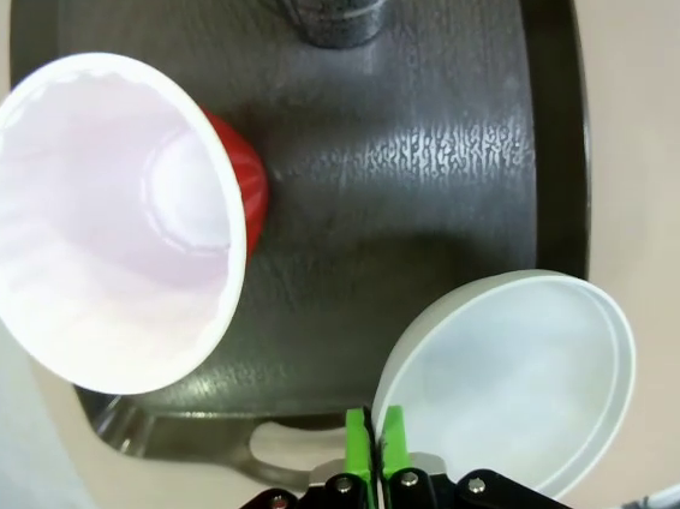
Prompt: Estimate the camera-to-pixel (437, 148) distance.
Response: 19.8 centimeters

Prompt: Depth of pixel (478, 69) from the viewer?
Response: 18.7 centimeters

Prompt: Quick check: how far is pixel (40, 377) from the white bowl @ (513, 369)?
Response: 29.7 centimeters

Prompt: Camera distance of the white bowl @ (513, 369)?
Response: 15.4 centimeters

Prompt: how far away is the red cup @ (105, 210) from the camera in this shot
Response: 17.6 centimeters

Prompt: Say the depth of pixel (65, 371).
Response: 11.6 centimeters

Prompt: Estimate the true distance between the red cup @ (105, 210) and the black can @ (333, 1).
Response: 13.2 centimeters

